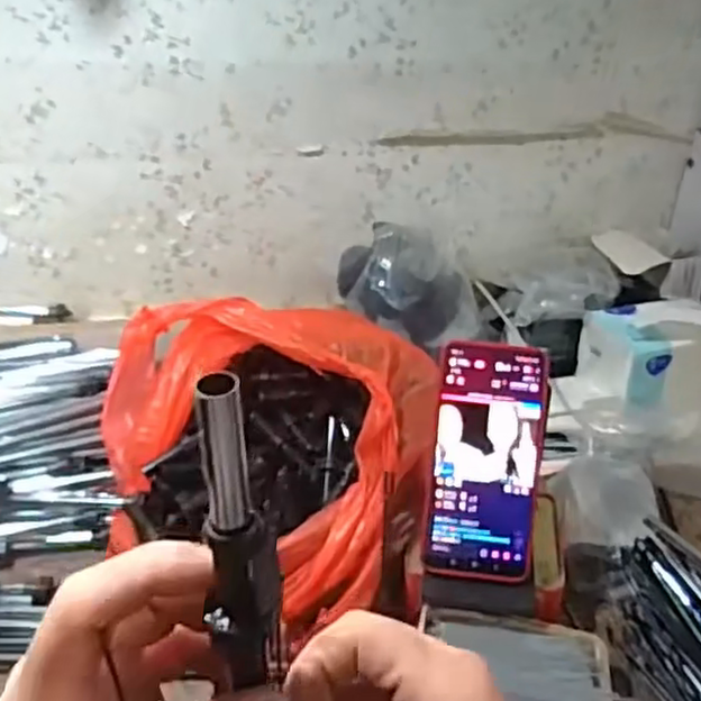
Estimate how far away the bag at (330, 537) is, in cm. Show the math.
Edges: (290, 308), (290, 656)
Actual size across the line of sight ≈ 27.8 cm
Size in the image = 656 - 308 = 348 px
Focal length ≈ 770 px
Depth = focal length · actual size / size in the image = 770 · 27.8 / 348 = 61.5 cm
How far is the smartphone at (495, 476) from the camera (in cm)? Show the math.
Edges: (499, 344), (476, 580)
Actual size across the line of sight ≈ 17.0 cm
Size in the image = √((499 - 476)² + (580 - 344)²) = 237 px
Depth = focal length · actual size / size in the image = 770 · 17.0 / 237 = 55.2 cm
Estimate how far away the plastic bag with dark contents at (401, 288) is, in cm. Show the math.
Edges: (342, 254), (482, 328)
Actual size across the line of sight ≈ 17.0 cm
Size in the image = √((482 - 342)² + (328 - 254)²) = 158 px
Depth = focal length · actual size / size in the image = 770 · 17.0 / 158 = 82.8 cm
